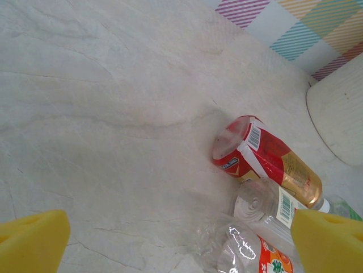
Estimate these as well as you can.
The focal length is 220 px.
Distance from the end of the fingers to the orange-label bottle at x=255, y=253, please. approx 14.5 centimeters
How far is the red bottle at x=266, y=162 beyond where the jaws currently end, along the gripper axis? 14.7 centimeters or so.
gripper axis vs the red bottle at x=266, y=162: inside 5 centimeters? No
